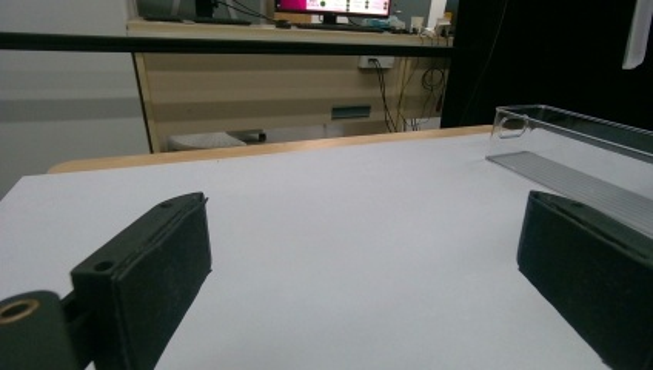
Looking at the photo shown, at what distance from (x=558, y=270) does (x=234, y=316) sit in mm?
178

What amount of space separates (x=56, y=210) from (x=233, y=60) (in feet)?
3.853

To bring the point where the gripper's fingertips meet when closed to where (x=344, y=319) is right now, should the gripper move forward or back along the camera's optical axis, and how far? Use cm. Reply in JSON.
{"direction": "forward", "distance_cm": 9.4}

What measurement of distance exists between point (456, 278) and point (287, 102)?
136.8cm

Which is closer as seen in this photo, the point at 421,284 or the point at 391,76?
the point at 421,284

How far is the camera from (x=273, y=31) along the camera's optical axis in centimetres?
134.3

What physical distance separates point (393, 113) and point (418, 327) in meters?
1.630

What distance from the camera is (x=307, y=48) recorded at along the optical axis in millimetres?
1120

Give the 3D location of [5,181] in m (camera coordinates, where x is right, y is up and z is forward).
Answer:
(-1.164, 0.013, 1.200)

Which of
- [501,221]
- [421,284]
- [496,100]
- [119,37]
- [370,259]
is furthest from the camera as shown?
[496,100]

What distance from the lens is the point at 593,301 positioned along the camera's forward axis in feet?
0.243

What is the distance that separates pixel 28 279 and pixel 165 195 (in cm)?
13.2

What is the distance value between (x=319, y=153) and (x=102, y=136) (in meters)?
1.168

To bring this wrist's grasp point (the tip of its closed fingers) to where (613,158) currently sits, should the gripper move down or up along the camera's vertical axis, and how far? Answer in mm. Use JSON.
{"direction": "up", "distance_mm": 37}

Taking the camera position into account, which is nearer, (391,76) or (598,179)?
(598,179)

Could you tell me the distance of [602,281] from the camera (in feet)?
0.234

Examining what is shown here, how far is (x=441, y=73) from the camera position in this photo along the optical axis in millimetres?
1736

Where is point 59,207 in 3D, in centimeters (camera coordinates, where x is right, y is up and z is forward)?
(-24.8, -2.1, 30.6)

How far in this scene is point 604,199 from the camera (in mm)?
377

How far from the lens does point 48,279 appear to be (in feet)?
0.739

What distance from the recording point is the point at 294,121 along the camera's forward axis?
5.150 feet

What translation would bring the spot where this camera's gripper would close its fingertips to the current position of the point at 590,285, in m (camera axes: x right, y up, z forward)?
(0.050, -0.015, -0.039)

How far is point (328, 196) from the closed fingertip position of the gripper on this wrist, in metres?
0.242

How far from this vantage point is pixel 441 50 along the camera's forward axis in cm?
136.3

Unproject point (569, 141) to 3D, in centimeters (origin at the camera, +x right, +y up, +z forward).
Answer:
(28.8, 5.2, 39.5)

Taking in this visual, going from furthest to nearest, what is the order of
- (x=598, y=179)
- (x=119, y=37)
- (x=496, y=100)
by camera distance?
(x=496, y=100) > (x=119, y=37) > (x=598, y=179)

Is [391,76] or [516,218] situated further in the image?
[391,76]
